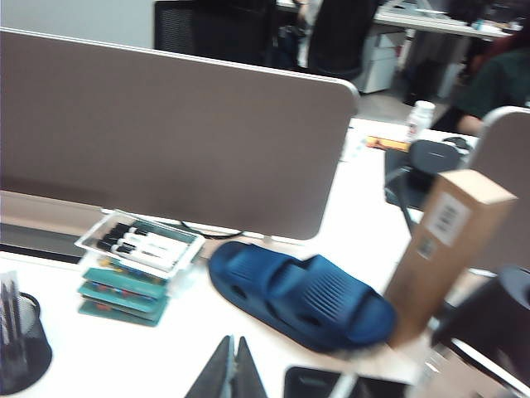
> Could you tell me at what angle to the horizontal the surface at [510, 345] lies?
84°.
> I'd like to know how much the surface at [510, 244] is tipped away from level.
89°.
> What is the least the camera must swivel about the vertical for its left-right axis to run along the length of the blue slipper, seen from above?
31°.
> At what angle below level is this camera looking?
35°.
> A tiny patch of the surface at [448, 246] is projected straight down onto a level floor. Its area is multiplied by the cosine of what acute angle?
89°.
